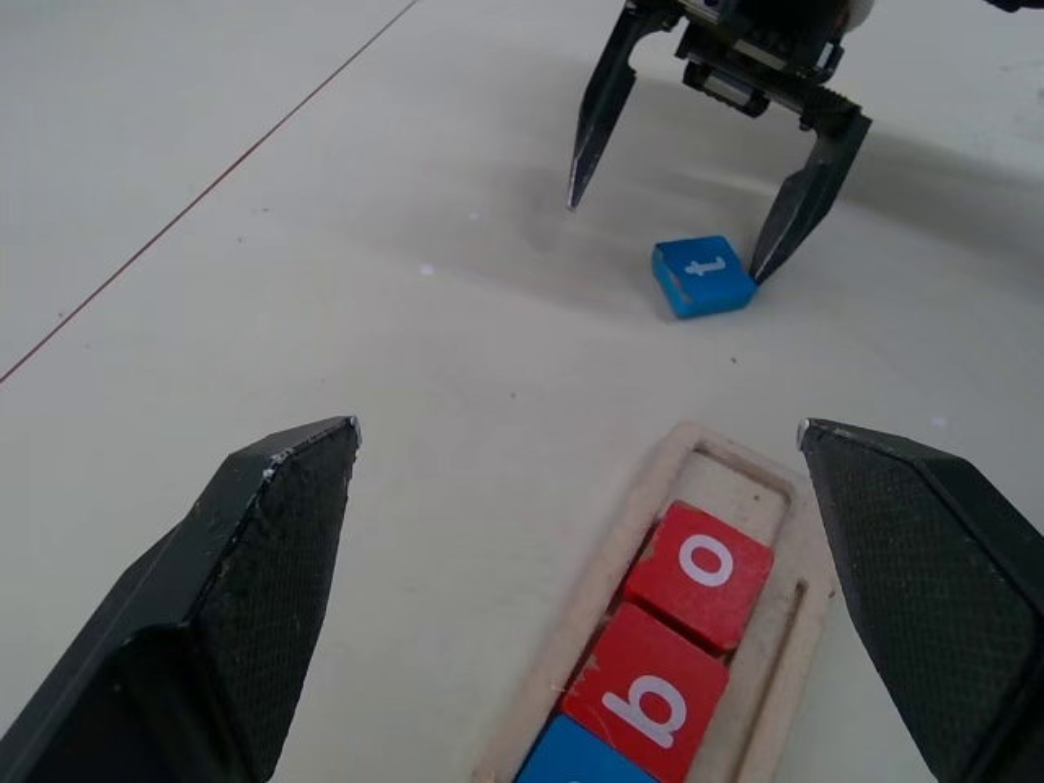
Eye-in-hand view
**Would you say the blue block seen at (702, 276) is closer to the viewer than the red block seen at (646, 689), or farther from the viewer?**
farther

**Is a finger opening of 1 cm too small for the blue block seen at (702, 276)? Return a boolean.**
true

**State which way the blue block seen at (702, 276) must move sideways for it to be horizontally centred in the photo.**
left

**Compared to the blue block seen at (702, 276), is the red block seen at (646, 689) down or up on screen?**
down

